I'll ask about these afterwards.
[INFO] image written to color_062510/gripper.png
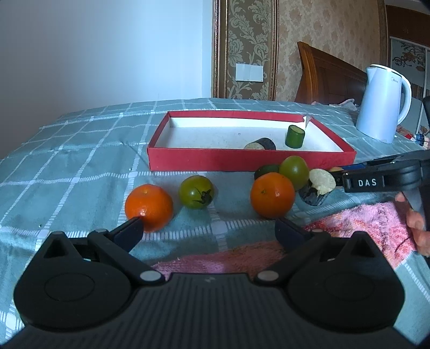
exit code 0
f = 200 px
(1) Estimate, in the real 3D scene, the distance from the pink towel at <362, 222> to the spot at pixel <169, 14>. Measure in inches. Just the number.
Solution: 40.2
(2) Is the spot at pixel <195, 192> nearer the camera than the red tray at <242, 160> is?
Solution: Yes
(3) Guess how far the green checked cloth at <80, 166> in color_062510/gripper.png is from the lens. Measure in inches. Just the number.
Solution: 10.5
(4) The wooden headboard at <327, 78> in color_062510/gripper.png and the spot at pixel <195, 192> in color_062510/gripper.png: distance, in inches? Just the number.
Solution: 57.5
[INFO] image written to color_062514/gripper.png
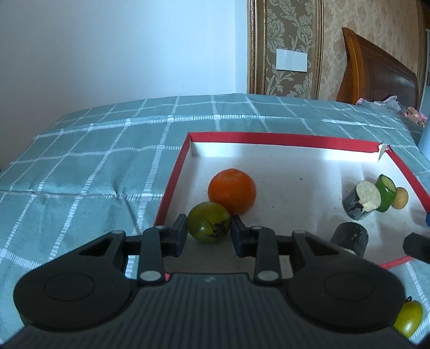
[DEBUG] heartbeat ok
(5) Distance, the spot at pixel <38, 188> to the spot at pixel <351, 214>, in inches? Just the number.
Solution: 16.2
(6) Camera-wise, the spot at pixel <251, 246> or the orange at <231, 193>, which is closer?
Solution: spot at pixel <251, 246>
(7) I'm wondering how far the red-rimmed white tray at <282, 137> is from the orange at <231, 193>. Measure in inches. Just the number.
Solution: 5.1
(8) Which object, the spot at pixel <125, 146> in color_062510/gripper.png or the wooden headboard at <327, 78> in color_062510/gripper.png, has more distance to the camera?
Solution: wooden headboard at <327, 78> in color_062510/gripper.png
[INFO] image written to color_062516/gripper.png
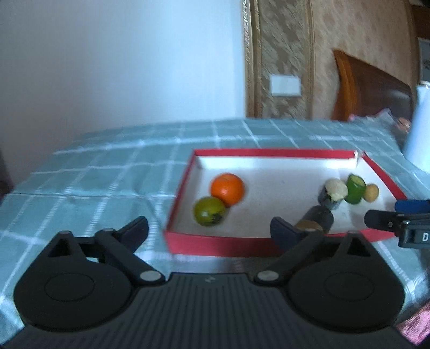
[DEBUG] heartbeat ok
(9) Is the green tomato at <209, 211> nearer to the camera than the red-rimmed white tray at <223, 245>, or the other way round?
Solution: red-rimmed white tray
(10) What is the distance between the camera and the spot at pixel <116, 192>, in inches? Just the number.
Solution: 11.4
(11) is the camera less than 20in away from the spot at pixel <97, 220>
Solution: Yes
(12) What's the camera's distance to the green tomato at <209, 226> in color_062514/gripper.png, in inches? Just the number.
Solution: 5.5
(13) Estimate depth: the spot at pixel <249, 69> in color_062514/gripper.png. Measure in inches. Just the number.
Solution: 26.6
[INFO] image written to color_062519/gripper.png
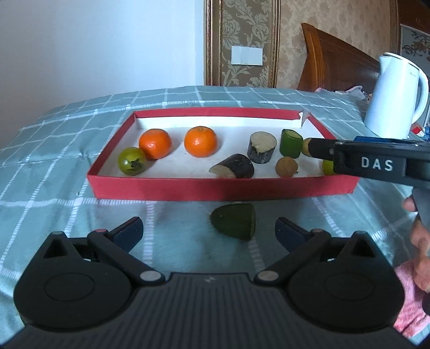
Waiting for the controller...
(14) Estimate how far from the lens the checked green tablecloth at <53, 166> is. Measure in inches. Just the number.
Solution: 9.9
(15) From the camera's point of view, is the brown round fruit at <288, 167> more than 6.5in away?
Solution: Yes
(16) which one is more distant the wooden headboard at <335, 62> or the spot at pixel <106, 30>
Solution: wooden headboard at <335, 62>
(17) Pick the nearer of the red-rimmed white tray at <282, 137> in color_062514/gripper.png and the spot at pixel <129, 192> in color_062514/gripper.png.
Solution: spot at pixel <129, 192> in color_062514/gripper.png
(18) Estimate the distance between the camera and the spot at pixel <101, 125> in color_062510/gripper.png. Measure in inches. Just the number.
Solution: 17.5
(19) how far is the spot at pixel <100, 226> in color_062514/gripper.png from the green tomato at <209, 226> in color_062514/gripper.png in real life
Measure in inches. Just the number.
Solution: 4.6
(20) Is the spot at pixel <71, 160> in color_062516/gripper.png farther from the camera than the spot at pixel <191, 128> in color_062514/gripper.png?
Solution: Yes
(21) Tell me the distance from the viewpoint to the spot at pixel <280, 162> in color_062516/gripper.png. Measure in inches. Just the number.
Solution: 12.9
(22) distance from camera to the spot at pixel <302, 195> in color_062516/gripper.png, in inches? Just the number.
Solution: 10.4
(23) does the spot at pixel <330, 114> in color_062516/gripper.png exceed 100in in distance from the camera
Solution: No
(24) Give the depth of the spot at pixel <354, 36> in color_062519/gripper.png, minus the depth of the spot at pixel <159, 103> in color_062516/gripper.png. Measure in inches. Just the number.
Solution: 10.2
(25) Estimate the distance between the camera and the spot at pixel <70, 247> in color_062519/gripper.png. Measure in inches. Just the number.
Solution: 2.7
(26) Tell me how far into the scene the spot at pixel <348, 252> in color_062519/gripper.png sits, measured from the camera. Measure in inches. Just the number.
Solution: 2.6
